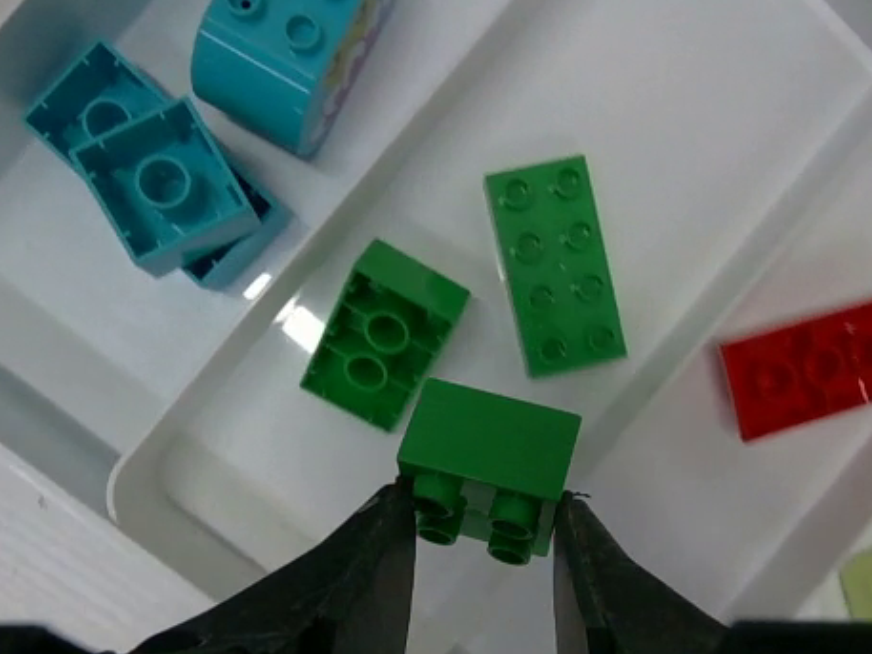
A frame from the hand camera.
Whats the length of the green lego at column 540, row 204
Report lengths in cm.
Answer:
6.2
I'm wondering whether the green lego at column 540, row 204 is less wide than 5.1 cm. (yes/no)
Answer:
Yes.
